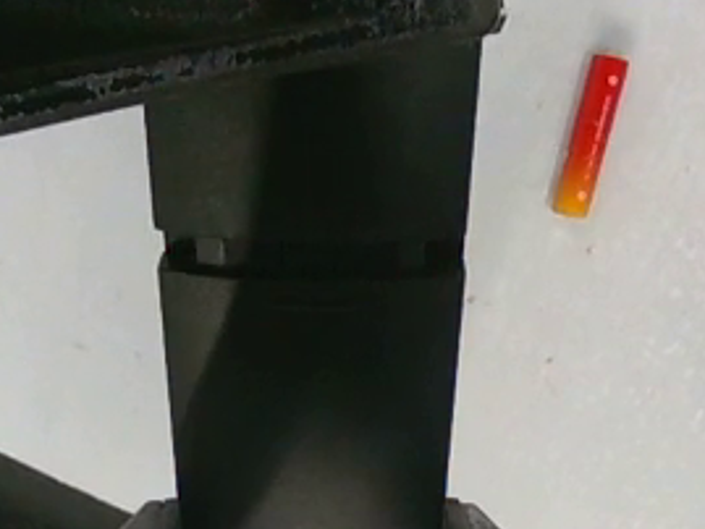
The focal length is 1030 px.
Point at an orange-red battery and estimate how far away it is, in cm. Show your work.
Location: (606, 79)
Edges: (569, 216), (612, 57)
Apparent size = √((612 − 569)² + (216 − 57)²) = 165 px
Real size ≈ 4.3 cm
Distance = focal length × real size / apparent size = 1030 × 4.3 / 165 = 26.8 cm
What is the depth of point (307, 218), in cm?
12.5
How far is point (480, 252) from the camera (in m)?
0.297
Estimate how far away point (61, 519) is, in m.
0.342
